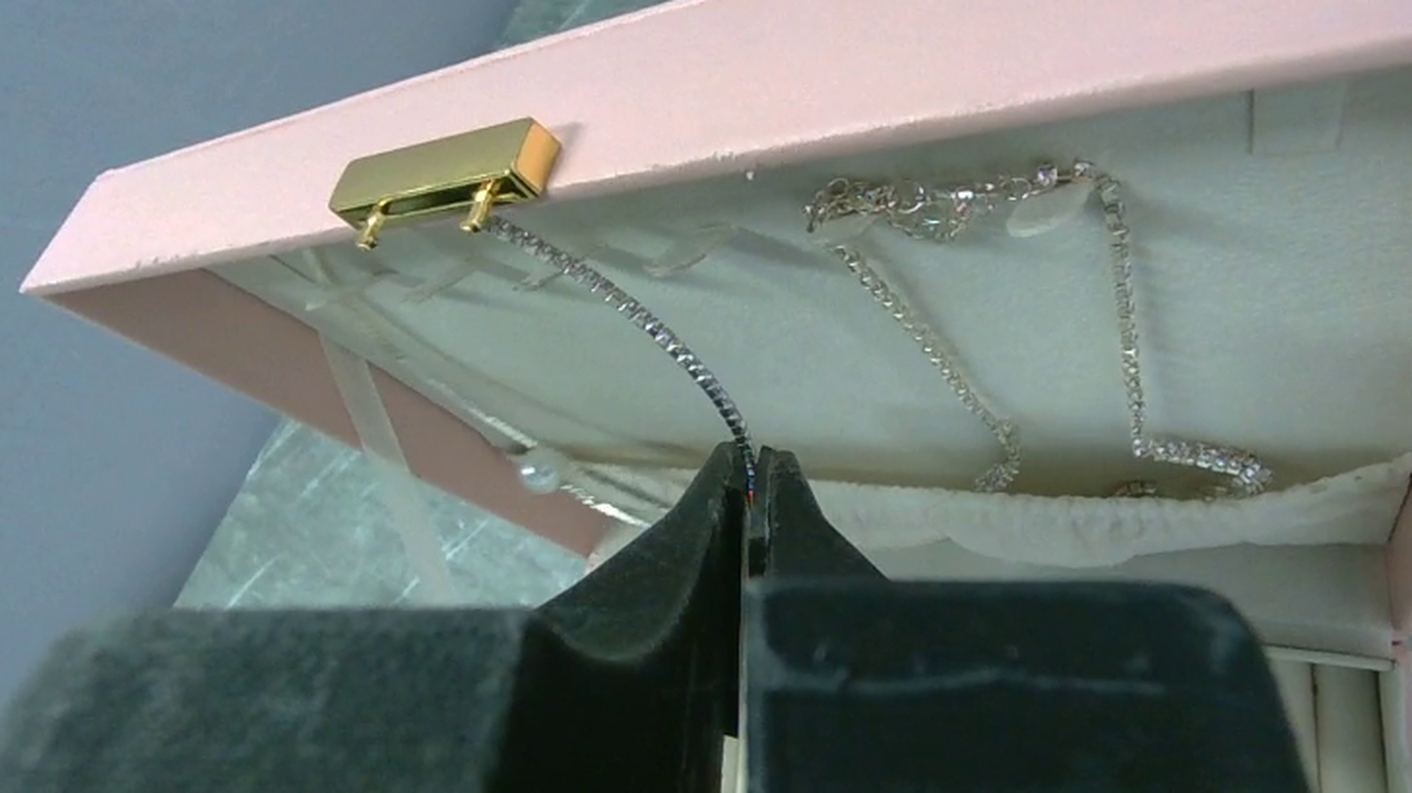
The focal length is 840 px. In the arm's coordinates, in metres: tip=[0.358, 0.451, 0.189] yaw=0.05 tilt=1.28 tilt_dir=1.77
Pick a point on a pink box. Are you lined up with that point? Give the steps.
Pink box: pixel (1315, 68)
Spot straight below the gripper: (881, 527)
Error right in the image ~ 0.083 m
Error up in the image ~ 0.006 m
Image right, in the arm's axes = (cos(yaw), sin(yaw)) = (cos(0.05), sin(0.05)) = (0.999, 0.050)
Image up, in the arm's axes = (-sin(yaw), cos(yaw)) = (-0.050, 0.999)
Move = error right * image right + error up * image up = 0.083 * (0.999, 0.050) + 0.006 * (-0.050, 0.999) = (0.083, 0.010) m
New position = tip + move = (0.358, 0.451) + (0.083, 0.010) = (0.441, 0.461) m
Distance to move = sqrt(0.083**2 + 0.010**2) = 0.084 m
Lined up (within 0.02 m)? 0.084 >= 0.02, so no
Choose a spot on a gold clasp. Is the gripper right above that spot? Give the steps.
Gold clasp: pixel (476, 171)
Spot straight below the gripper: (881, 527)
Error right in the image ~ 0.005 m (measured parallel to the ground, though from here the point appears left of the landing spot)
Error up in the image ~ 0.017 m
Image right, in the arm's axes = (cos(yaw), sin(yaw)) = (cos(0.05), sin(0.05)) = (0.999, 0.050)
Image up, in the arm's axes = (-sin(yaw), cos(yaw)) = (-0.050, 0.999)
Move = error right * image right + error up * image up = 0.005 * (0.999, 0.050) + 0.017 * (-0.050, 0.999) = (0.004, 0.017) m
New position = tip + move = (0.358, 0.451) + (0.004, 0.017) = (0.362, 0.468) m
Distance to move = sqrt(0.004**2 + 0.017**2) = 0.017 m
Lined up (within 0.02 m)? 0.017 < 0.02, so yes
